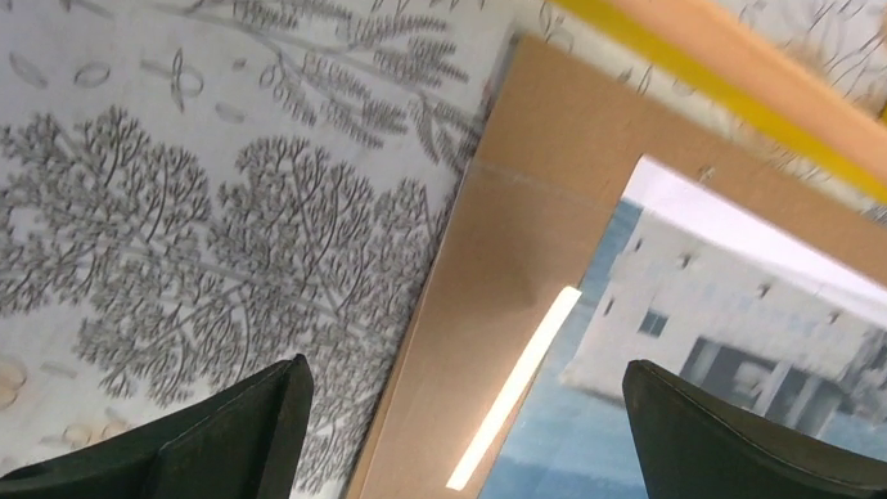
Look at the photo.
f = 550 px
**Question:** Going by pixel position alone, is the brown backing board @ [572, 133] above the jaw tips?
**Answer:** yes

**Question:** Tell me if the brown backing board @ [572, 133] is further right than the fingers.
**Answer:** yes

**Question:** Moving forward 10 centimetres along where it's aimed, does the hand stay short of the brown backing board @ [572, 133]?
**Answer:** no

